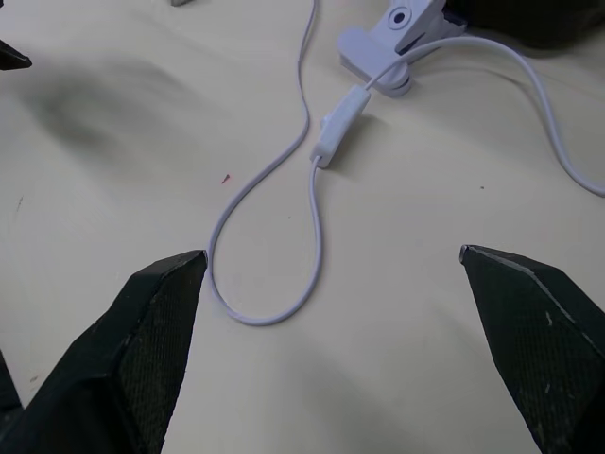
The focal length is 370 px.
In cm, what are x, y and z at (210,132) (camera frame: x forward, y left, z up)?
(28.3, 6.6, 7.2)

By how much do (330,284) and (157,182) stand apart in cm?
14.4

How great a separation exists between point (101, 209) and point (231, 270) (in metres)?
0.109

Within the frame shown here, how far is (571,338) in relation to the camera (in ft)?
0.202

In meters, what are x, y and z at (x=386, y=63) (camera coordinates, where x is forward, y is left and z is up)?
(0.273, -0.065, 0.120)

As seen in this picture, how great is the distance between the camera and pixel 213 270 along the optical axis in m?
0.225

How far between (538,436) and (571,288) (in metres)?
0.028

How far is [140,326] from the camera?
2.48 inches

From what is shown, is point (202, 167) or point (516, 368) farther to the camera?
point (202, 167)

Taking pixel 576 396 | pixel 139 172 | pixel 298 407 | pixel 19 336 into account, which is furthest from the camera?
pixel 139 172

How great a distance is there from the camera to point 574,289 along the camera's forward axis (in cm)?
6.9

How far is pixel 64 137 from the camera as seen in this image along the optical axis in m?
0.299

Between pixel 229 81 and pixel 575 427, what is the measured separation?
313 millimetres

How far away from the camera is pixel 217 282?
0.723ft

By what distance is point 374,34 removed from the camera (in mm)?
284

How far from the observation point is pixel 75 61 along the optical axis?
1.153ft

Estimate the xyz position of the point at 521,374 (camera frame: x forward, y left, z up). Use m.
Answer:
(0.075, -0.045, -0.030)

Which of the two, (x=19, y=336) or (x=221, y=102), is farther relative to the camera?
(x=221, y=102)

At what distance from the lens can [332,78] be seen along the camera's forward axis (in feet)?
0.980

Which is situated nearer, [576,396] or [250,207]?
[576,396]

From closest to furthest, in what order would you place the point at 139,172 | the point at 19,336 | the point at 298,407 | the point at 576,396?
the point at 576,396 → the point at 298,407 → the point at 19,336 → the point at 139,172

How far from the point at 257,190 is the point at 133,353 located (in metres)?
0.195
